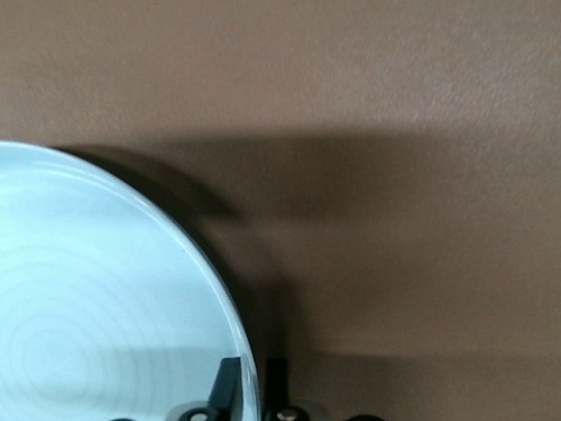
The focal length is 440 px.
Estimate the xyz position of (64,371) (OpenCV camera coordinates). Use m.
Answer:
(-0.091, 0.068, 0.180)

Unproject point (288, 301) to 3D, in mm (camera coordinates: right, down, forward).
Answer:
(3, 33, 156)

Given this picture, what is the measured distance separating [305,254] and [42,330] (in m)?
0.117

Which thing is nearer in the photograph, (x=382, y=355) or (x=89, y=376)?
(x=382, y=355)

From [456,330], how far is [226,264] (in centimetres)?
8.3

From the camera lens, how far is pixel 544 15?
12.6cm

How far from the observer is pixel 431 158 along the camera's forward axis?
139 mm

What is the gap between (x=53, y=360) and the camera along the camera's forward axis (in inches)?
7.09

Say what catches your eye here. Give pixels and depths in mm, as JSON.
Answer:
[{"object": "plate", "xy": [66, 312], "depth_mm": 175}]

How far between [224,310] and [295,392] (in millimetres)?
42

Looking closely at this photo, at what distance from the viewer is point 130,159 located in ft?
0.523

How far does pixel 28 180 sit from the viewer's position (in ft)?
0.549

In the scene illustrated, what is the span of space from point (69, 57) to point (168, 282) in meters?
0.089

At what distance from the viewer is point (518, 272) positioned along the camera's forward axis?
0.139m

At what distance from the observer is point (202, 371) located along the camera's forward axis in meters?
0.166

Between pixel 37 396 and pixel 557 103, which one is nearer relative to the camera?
pixel 557 103

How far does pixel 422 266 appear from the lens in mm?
145

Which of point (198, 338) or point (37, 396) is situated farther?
point (37, 396)
